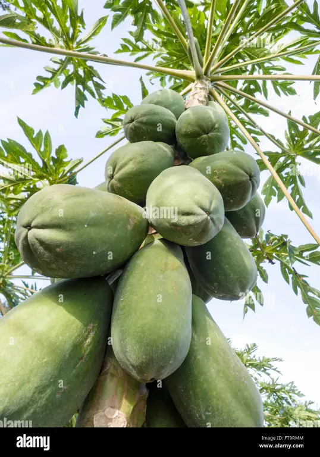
Figure out whether the green papaya fruit at x=153, y=313 or the papaya stem at x=256, y=123 is nearer the camera. The green papaya fruit.
I want the one farther from the camera, point x=160, y=118 or point x=238, y=254. Point x=160, y=118.
Please compute the straight-line distance between the green papaya fruit at x=153, y=313 and the papaya stem at x=256, y=123. 1.18 m.
which is deeper point x=201, y=151 or point x=62, y=207 Point x=201, y=151.
Roughly how far is point x=201, y=151 from point x=62, y=207 in the actual scene? 0.43 m.
